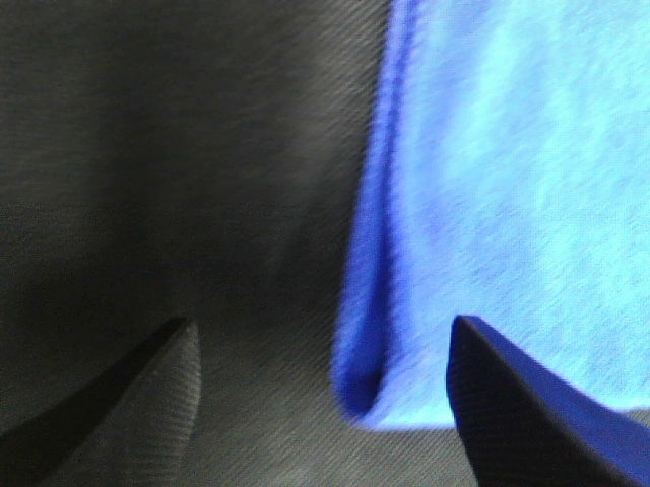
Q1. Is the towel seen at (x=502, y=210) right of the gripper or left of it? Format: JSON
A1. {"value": "right"}

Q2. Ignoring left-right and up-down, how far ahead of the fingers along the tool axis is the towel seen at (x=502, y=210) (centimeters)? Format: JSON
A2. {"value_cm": 4.5}

